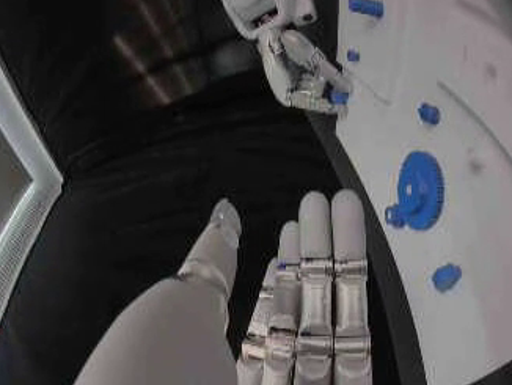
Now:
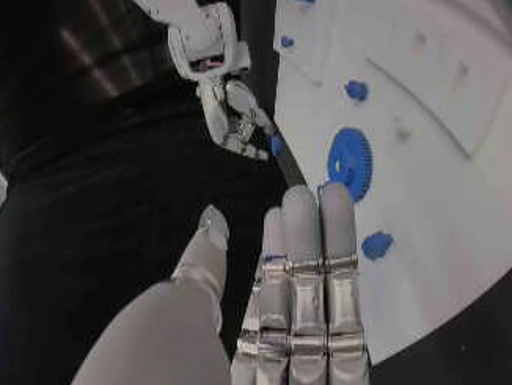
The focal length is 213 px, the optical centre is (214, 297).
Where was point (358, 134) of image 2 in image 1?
[431, 159]
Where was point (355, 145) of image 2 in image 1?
[427, 170]
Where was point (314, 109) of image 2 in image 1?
[383, 127]
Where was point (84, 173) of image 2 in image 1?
[138, 176]
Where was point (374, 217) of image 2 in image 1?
[444, 248]
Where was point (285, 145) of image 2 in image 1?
[347, 160]
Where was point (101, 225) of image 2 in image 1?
[154, 227]
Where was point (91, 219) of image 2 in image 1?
[145, 220]
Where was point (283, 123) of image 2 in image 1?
[348, 139]
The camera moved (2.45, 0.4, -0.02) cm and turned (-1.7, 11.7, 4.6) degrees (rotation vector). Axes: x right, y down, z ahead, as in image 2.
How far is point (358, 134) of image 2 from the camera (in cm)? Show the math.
In image 1: (431, 159)
Lens distortion: too large to triangulate
Depth by eye ~ 14.4 cm
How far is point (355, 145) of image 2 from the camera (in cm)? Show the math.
In image 1: (427, 170)
Lens distortion: too large to triangulate
Depth by eye ~ 14.6 cm
